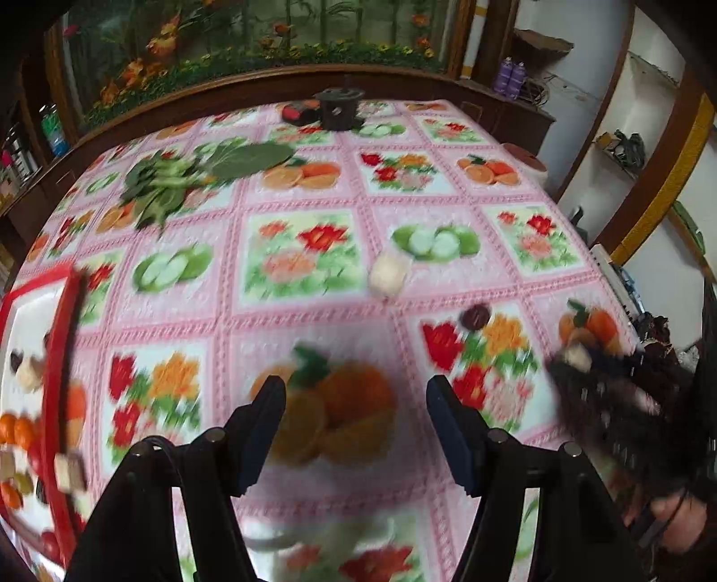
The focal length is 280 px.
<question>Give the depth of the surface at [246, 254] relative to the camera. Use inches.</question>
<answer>8.3 inches</answer>
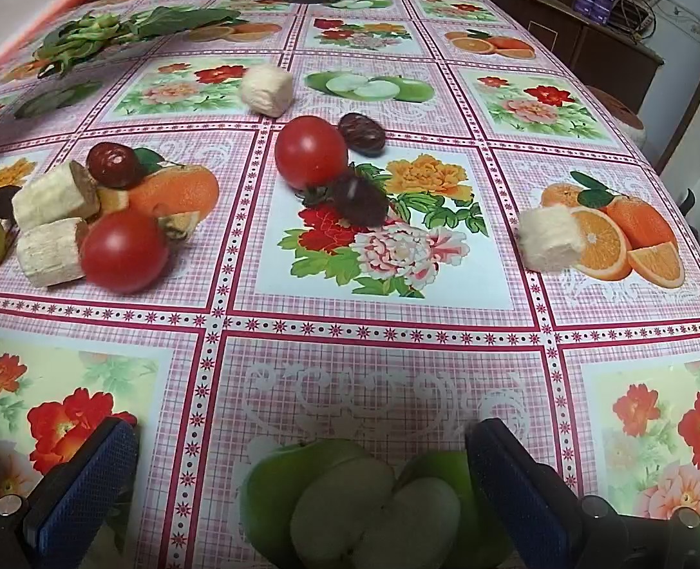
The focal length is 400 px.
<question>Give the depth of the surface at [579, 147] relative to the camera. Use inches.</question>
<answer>8.4 inches</answer>
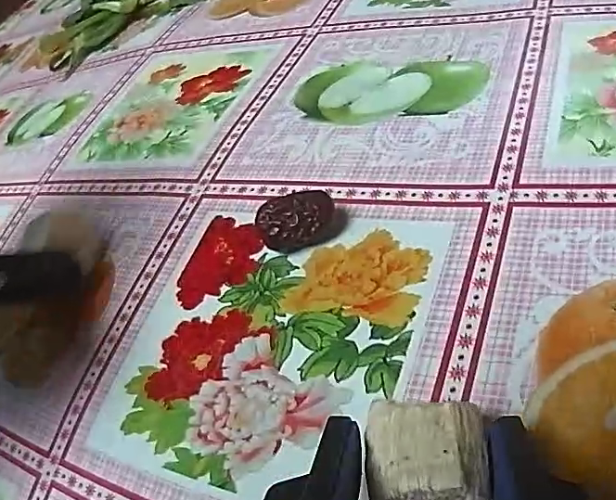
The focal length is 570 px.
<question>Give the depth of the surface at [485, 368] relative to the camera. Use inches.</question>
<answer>5.3 inches</answer>
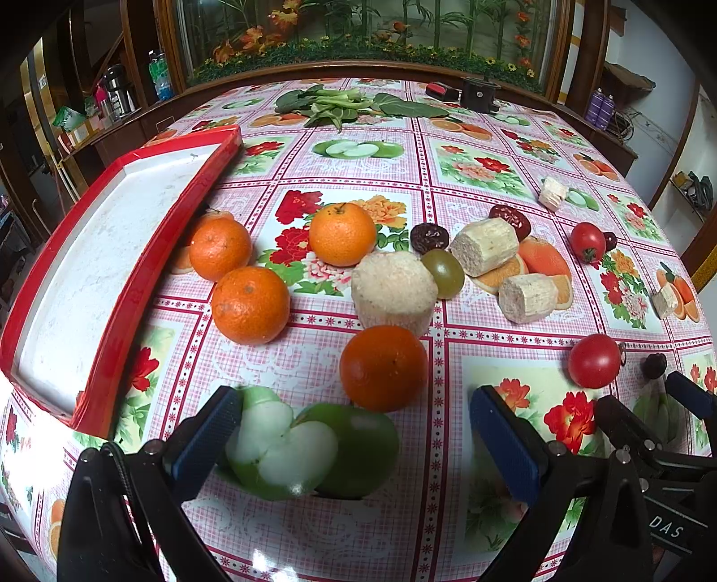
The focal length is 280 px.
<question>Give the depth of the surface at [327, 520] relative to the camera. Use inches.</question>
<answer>3.3 inches</answer>
